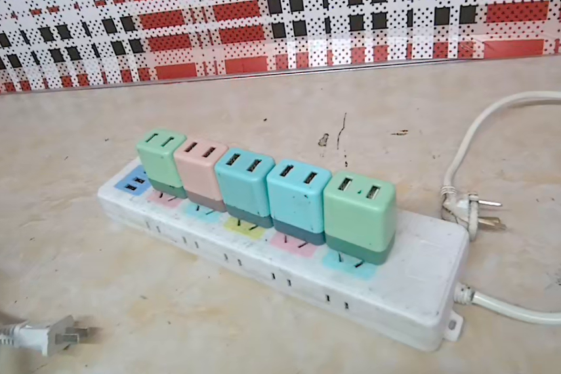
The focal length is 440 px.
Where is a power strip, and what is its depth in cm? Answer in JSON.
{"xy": [396, 296], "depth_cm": 25.9}
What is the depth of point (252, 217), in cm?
32.1
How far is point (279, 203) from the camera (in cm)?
29.6
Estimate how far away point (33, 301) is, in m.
0.347
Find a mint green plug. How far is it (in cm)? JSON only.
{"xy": [361, 200], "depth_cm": 25.9}
